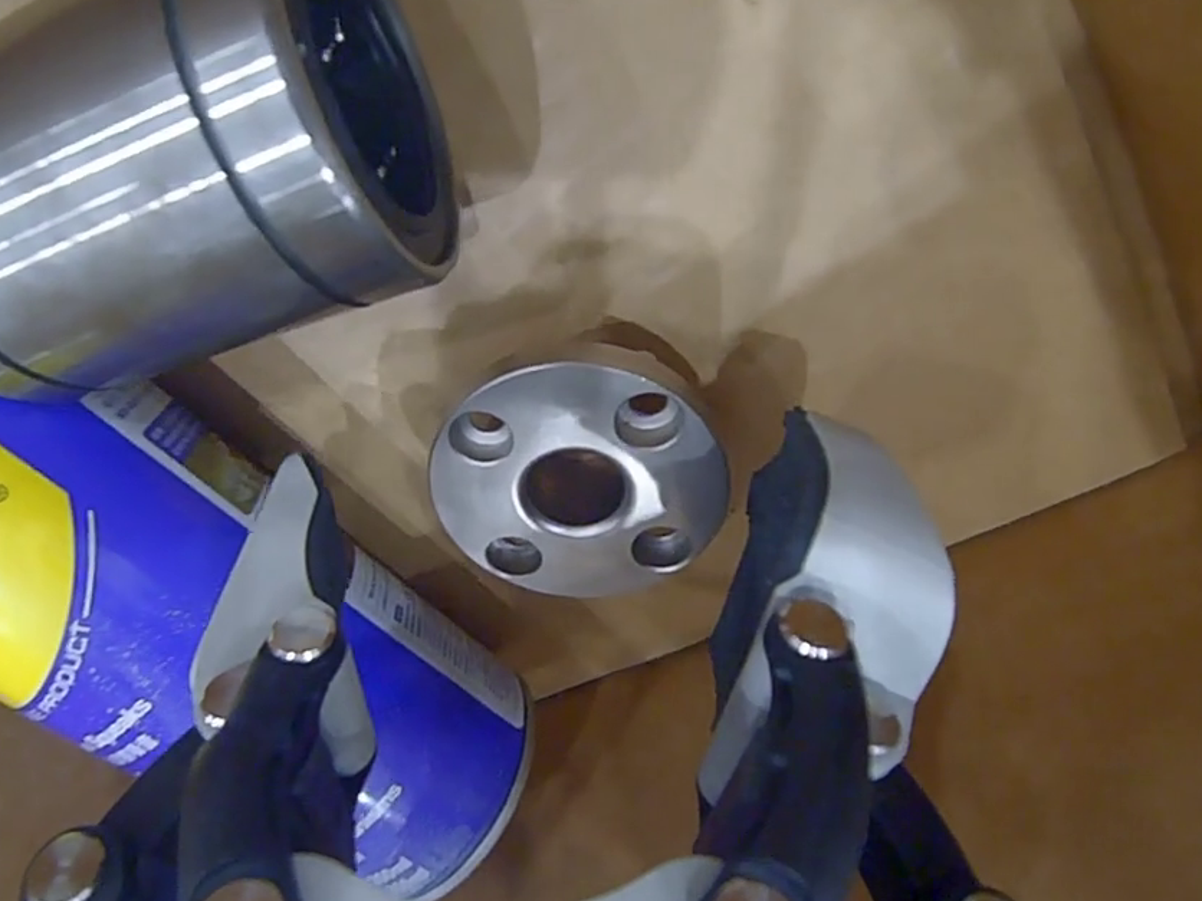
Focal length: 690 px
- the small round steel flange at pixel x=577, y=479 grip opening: 5.5 cm.
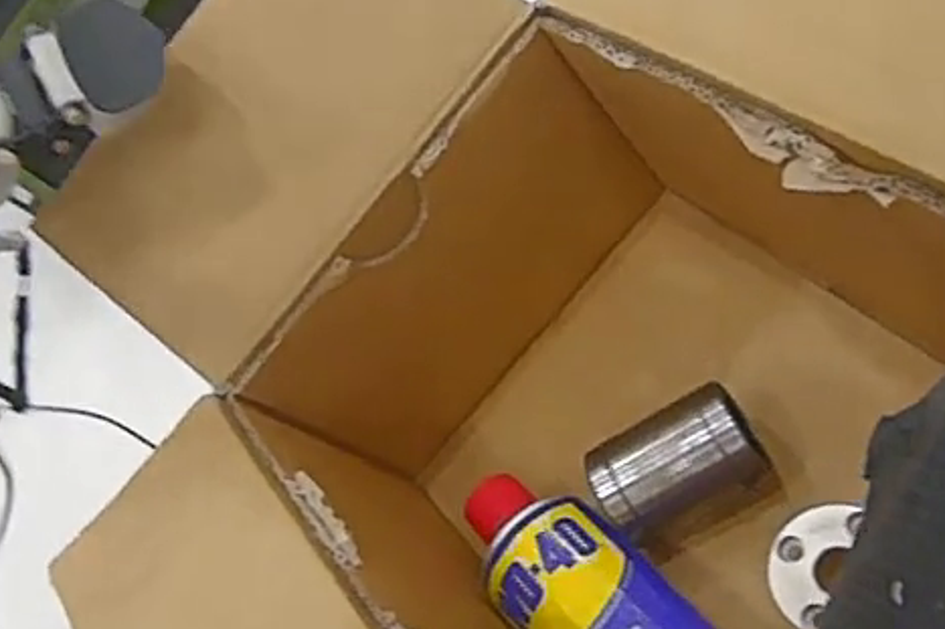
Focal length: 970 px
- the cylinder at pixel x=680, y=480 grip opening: 7.8 cm.
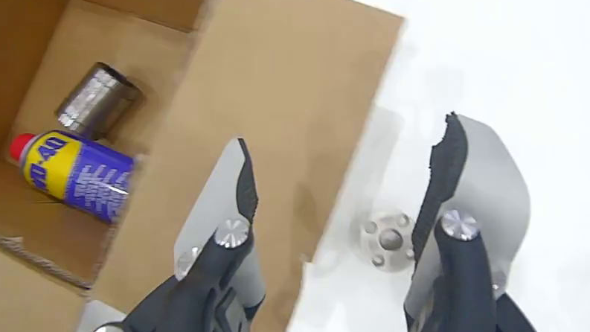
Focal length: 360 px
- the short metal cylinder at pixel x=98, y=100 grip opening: 5.4 cm.
